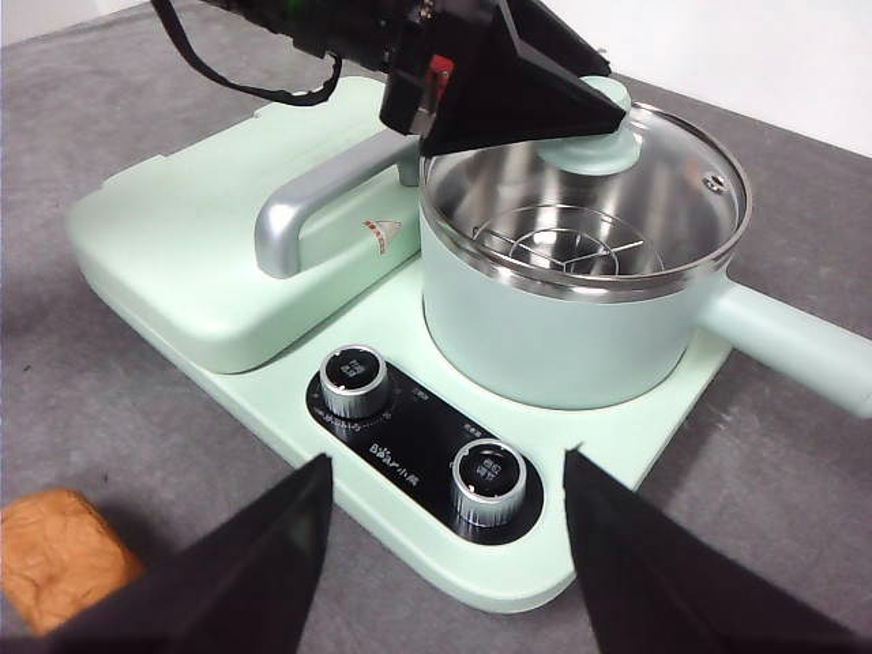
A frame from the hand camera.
If this image were spun half a turn, would the gripper appear left of the chrome handle near (292, 205)? yes
Between the mint-green cylindrical pot near (570, 285) and the image centre, which has the larger pixel x-coordinate, the object or the centre? the object
